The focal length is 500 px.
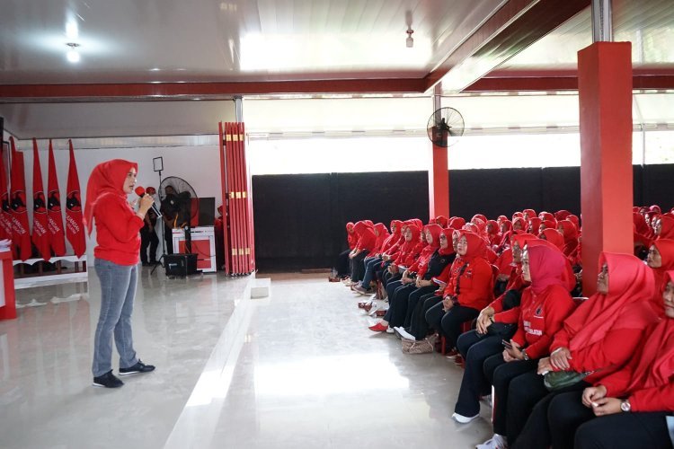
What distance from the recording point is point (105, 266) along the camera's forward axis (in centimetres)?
290

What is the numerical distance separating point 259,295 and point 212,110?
12.1ft

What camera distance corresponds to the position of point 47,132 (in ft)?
29.6

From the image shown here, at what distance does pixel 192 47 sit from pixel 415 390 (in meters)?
4.54

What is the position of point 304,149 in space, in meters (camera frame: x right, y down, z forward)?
(-0.64, -1.46, 9.66)

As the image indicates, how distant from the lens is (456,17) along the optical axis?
510 centimetres

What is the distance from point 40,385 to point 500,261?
3335 millimetres

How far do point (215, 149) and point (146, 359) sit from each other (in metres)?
6.53

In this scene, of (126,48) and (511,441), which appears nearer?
(511,441)

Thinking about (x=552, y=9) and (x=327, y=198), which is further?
(x=327, y=198)

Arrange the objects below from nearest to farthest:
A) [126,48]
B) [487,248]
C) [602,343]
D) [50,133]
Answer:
1. [602,343]
2. [487,248]
3. [126,48]
4. [50,133]

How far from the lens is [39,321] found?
486 cm

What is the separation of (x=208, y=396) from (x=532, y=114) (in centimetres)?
860

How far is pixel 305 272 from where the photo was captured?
30.8ft

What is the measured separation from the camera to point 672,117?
9.87 metres

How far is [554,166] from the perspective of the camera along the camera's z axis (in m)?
9.91

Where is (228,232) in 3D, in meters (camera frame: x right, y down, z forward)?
(-1.68, 0.12, 7.71)

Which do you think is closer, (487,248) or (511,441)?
(511,441)

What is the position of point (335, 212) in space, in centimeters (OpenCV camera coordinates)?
(-3, -23, 960)

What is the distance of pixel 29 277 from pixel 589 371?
7739mm

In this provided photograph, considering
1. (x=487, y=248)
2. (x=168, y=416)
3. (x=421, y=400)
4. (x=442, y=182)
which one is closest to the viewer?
(x=168, y=416)

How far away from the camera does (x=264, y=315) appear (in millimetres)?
5680

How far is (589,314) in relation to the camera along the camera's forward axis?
2189 millimetres
